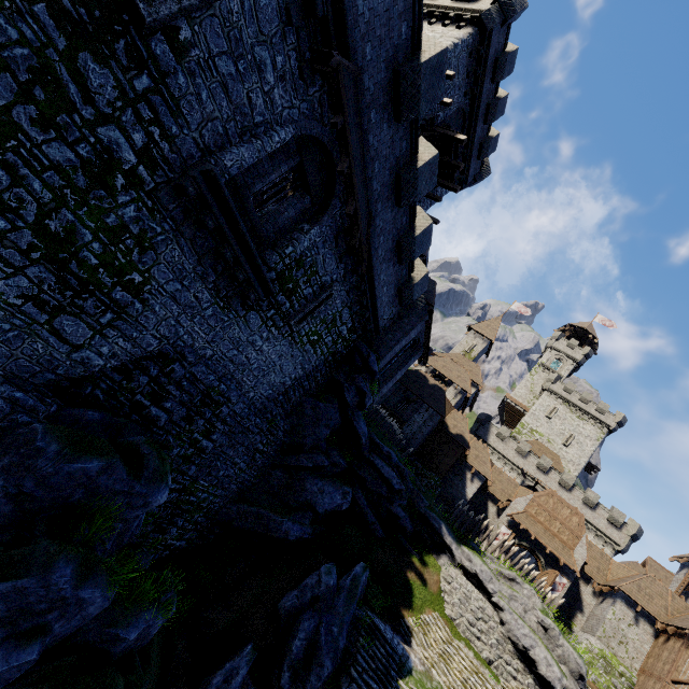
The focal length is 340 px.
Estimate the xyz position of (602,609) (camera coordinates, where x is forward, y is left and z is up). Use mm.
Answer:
(27484, -20570, -21172)

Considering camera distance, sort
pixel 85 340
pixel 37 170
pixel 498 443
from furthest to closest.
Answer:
pixel 498 443 > pixel 85 340 > pixel 37 170

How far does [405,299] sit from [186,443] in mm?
11743

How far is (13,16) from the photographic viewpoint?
16.0ft

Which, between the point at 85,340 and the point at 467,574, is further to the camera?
the point at 467,574

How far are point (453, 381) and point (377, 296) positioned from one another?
24.8 m

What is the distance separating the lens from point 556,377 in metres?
56.2

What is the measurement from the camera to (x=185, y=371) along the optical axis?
34.8 feet

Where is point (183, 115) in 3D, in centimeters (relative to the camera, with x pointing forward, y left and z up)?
(698, 326, 464)

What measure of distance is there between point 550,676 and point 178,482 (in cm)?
2312

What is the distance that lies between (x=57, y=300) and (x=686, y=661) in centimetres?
3877

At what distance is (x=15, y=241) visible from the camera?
6.26 metres

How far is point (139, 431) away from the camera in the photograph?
1002cm

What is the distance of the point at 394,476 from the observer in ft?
67.6

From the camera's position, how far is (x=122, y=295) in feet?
26.7

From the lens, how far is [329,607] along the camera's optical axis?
1434 cm

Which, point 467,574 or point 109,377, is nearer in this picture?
point 109,377

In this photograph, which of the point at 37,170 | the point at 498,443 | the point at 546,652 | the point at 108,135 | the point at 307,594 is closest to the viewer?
the point at 37,170

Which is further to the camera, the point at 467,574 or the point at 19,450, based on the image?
the point at 467,574

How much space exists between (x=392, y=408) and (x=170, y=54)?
28220 millimetres

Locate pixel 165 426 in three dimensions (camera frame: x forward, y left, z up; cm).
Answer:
(1080, 562, -258)

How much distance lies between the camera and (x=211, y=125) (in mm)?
7445

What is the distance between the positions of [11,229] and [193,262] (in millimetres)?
3461
